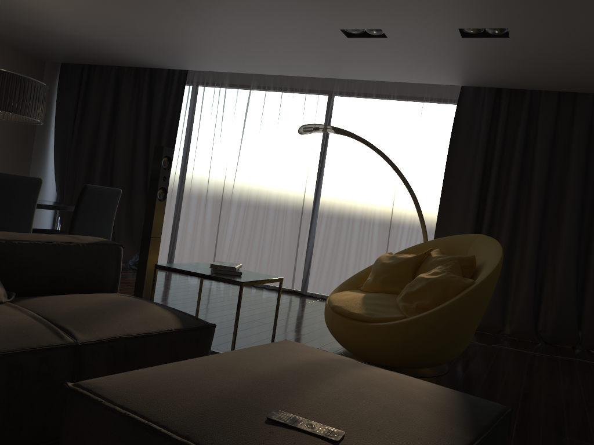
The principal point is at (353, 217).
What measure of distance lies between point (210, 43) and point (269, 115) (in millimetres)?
1472

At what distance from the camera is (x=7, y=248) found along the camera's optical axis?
2.36 metres

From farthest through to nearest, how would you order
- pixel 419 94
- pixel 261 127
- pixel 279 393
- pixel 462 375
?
pixel 261 127, pixel 419 94, pixel 462 375, pixel 279 393

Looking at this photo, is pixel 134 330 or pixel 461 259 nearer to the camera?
pixel 134 330

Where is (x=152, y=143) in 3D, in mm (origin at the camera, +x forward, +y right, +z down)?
(6538, -2565, -942)

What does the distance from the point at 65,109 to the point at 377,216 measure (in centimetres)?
464

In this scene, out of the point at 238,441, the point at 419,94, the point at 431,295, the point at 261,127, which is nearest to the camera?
the point at 238,441

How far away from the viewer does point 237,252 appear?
21.0ft

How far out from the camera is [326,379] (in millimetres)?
1655

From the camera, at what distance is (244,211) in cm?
641

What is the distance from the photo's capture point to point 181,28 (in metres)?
4.67

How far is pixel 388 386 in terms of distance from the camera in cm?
170

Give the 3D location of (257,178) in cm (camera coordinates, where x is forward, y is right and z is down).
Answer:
(635, -119, -48)

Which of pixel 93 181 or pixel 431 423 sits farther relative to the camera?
pixel 93 181

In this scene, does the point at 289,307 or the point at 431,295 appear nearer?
the point at 431,295

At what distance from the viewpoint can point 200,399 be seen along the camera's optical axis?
1.42 meters

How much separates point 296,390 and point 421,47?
3476 mm

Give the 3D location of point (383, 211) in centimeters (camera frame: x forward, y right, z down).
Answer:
(590, 35, -7)

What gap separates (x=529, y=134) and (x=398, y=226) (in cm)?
173

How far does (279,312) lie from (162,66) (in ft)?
11.2

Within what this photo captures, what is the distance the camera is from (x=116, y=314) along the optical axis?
2.19 metres

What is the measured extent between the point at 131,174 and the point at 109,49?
5.35ft

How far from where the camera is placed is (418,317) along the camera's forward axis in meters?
3.03
